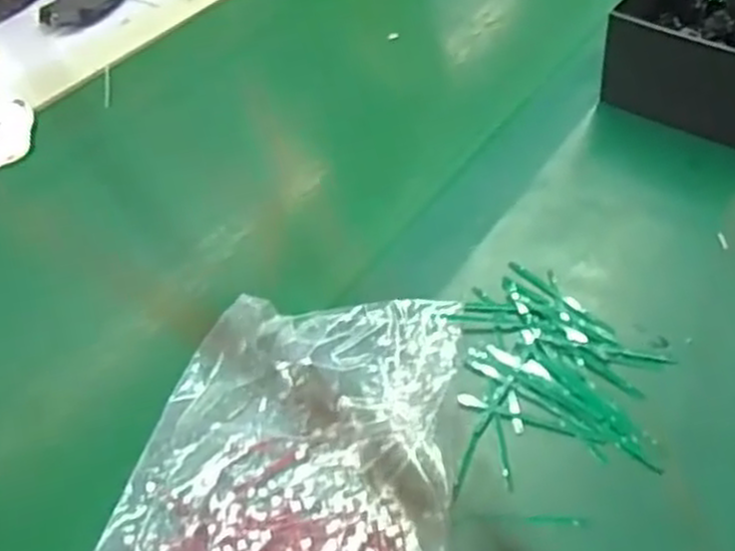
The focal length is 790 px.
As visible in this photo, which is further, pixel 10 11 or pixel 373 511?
pixel 10 11

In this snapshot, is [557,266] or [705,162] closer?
[557,266]

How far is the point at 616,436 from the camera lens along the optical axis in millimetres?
447

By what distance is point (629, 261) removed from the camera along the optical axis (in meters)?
0.538

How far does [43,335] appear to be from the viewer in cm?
82.8

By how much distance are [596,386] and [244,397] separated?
0.208 m

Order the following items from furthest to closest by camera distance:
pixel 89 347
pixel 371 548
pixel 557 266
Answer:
pixel 89 347 > pixel 557 266 > pixel 371 548

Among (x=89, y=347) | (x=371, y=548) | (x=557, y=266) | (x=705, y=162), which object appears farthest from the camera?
(x=89, y=347)

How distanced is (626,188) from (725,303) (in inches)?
4.84

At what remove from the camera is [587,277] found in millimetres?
532

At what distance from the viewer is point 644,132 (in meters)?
0.621

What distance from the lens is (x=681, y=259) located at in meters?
0.532

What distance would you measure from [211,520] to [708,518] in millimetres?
256

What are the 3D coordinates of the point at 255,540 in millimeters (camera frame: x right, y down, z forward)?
(-52, 128, 420)

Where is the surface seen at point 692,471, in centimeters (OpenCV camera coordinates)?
(17.8, 10.7, 43.2)

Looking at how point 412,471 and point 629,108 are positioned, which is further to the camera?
point 629,108

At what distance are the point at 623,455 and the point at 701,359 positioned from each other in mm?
87

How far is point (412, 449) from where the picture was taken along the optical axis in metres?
0.453

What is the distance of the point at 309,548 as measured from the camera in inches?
16.19

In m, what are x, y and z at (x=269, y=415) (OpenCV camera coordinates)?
(-0.054, 0.079, 0.481)

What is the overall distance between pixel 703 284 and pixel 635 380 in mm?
98

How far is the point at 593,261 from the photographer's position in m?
0.541

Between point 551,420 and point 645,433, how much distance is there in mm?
53
